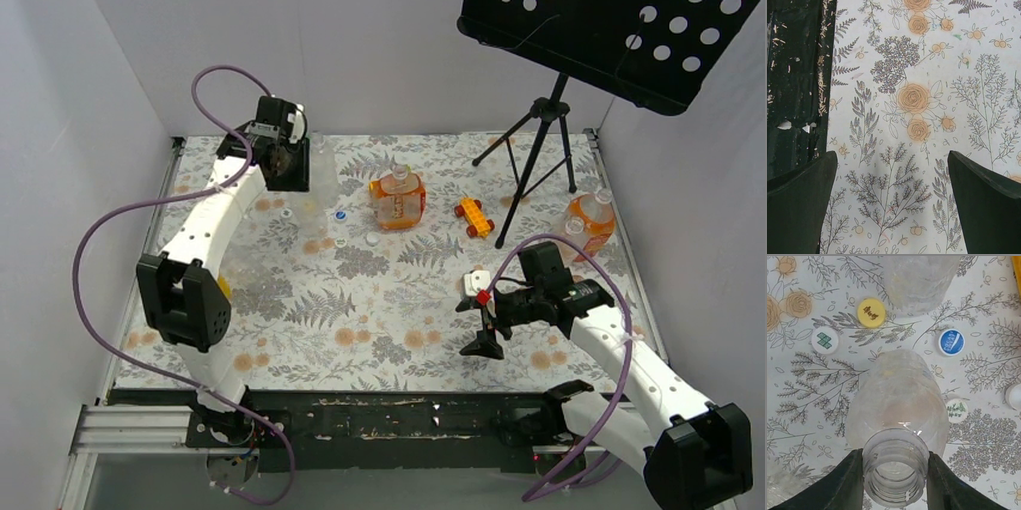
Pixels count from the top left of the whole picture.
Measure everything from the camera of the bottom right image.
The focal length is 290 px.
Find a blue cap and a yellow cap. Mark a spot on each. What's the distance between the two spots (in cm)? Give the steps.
Blue cap: pixel (949, 342), depth ≈ 30.4 cm
Yellow cap: pixel (871, 312), depth ≈ 29.8 cm
Gap in the image plane ≈ 8.8 cm
Depth gap = 30.4 - 29.8 = 0.6 cm
Distance = sqrt(gap in the image plane^2 + depth gap^2) = sqrt(8.8^2 + 0.6^2) = 8.8 cm
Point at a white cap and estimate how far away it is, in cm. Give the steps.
Location: (1020, 396)
Edge pixels: (1019, 383), (1019, 409)
Apparent size = 409 - 383 = 26 px
Physical size ≈ 3.0 cm
Depth = focal length * physical size / apparent size = 290 * 3.0 / 26 = 33.5 cm
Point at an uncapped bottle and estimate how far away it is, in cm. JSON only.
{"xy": [896, 411], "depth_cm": 15.6}
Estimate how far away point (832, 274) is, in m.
0.30
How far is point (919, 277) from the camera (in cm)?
21.7
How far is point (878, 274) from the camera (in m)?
0.30
